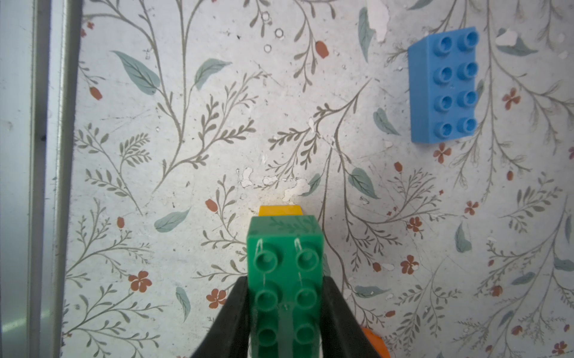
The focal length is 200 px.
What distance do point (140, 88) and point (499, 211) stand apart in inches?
11.78

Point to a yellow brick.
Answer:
(280, 210)

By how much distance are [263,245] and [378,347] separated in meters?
0.181

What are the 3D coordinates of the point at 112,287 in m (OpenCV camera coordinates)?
(-0.142, 0.086, 0.165)

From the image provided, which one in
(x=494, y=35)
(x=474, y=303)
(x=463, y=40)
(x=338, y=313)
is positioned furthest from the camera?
(x=474, y=303)

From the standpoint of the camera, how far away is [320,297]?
8.4cm

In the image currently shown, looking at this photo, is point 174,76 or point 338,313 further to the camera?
point 174,76

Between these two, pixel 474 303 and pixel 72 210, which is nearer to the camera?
pixel 72 210

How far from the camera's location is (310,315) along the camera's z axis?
85 mm

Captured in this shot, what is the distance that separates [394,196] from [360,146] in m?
0.049

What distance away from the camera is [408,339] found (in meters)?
0.193

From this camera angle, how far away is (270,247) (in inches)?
3.05

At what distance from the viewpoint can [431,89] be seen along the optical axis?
13.3 centimetres

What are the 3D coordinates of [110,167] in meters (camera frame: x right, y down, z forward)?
(-0.128, -0.005, 0.146)

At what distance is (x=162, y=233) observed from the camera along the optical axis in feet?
0.519

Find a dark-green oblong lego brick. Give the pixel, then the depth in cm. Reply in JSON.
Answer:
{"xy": [284, 248], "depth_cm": 7.9}

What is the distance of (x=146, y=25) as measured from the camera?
13.1cm

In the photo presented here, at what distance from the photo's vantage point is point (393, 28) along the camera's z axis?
0.463 ft

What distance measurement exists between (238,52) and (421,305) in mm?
255
